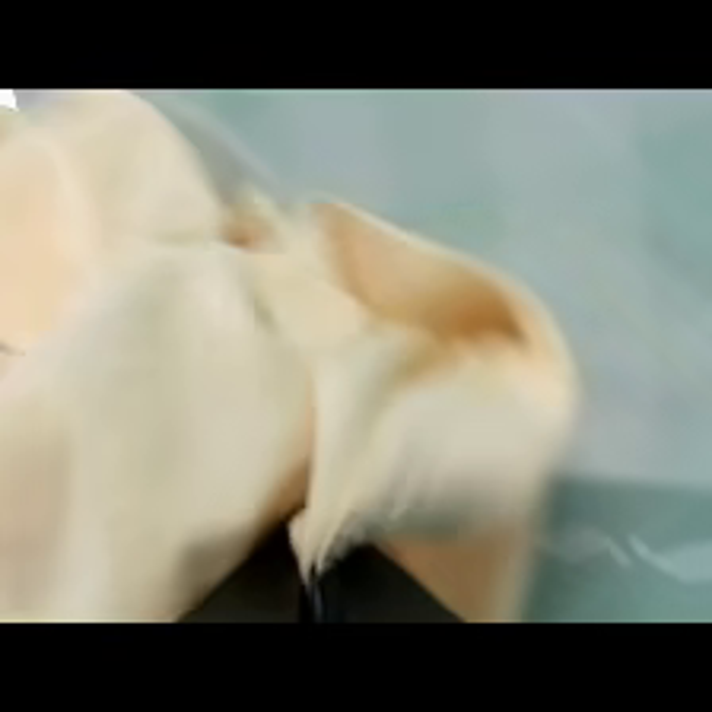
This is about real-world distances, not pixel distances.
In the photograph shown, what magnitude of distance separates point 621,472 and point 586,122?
0.10 metres

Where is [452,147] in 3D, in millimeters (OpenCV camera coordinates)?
(43, -75, 220)

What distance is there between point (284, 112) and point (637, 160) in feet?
0.42

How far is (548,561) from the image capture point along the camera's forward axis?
22.9 centimetres

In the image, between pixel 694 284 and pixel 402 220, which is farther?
pixel 402 220

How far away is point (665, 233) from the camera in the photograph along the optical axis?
0.18 meters

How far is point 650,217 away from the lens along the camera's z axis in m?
0.18

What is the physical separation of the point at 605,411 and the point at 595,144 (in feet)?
0.24

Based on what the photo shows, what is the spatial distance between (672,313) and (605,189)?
0.120ft

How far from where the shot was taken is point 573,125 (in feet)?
0.63

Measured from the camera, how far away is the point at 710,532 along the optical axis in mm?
195

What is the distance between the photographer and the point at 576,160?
0.19 m

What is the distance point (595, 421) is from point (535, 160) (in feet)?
0.25

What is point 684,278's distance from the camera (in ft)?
0.60

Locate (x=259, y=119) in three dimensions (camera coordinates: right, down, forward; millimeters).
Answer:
(-19, -104, 272)

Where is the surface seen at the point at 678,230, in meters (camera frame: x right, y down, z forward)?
(0.092, -0.041, 0.181)

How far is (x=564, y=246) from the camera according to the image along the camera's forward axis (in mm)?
204

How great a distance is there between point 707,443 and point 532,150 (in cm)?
9.1

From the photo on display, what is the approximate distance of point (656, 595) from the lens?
0.681 ft
